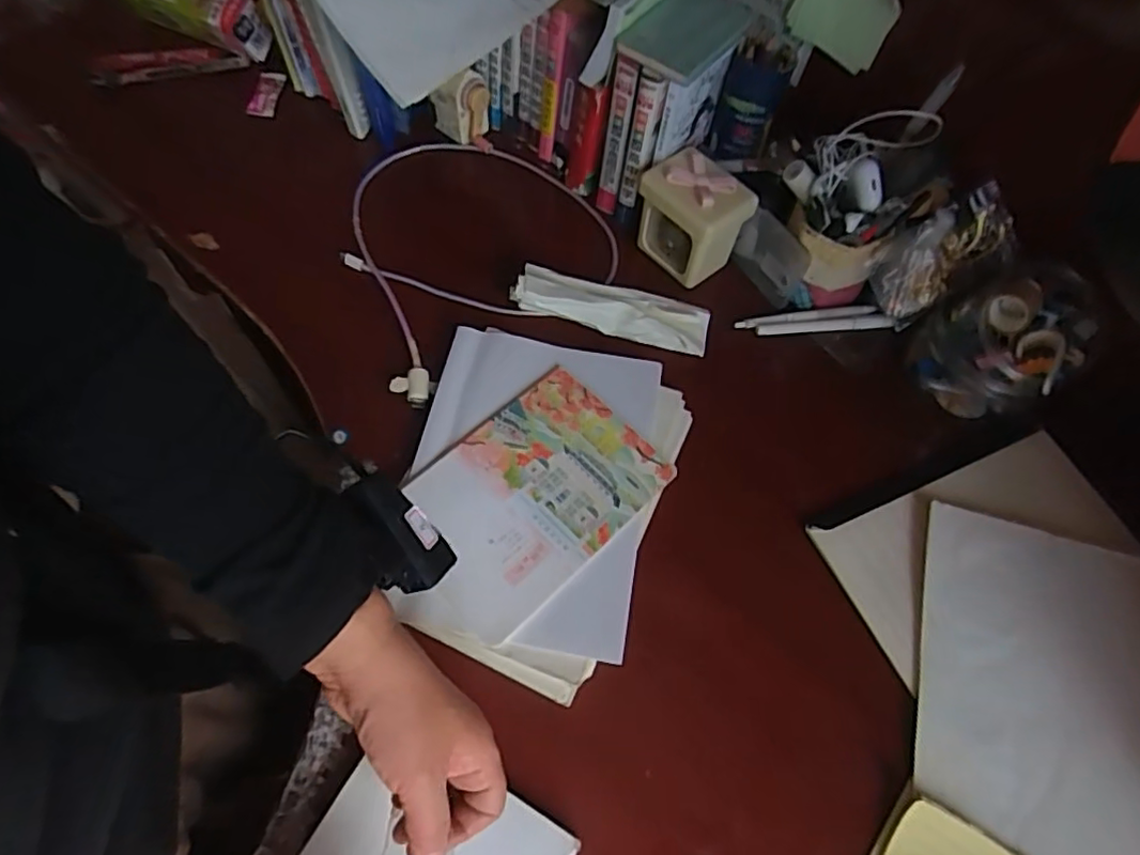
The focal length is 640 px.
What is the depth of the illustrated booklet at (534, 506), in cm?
50.7
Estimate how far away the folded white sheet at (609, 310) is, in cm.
59.6
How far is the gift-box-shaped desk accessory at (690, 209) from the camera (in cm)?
61.6
